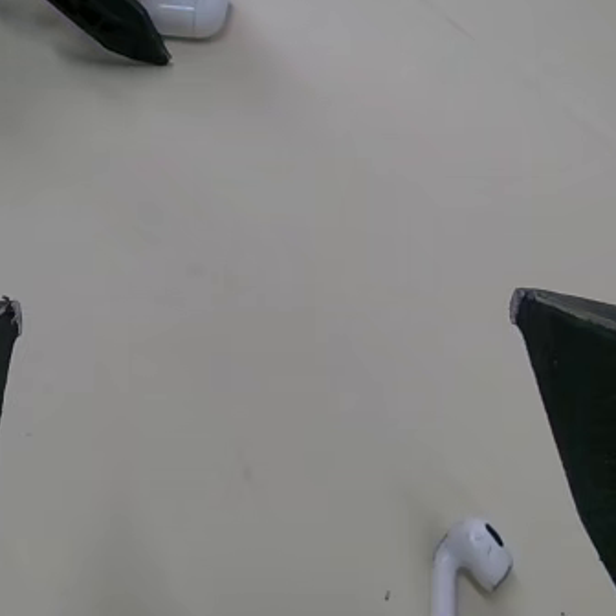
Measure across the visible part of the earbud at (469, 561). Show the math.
True span ≈ 2.5 cm
Opposite edges: (430, 603), (498, 532)
Span in the image = √((498 − 430)² + (603 − 532)²) = 98 px
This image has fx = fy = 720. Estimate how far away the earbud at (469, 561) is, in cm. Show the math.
Distance from the camera = focal length × true span ÷ span in the image = 720 × 2.5 ÷ 98 = 18.4 cm
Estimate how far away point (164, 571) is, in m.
0.187
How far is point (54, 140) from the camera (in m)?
0.306
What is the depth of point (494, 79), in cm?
35.3
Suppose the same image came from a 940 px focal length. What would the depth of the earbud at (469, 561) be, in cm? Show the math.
Distance from the camera = focal length × true span ÷ span in the image = 940 × 2.5 ÷ 98 = 24.0 cm
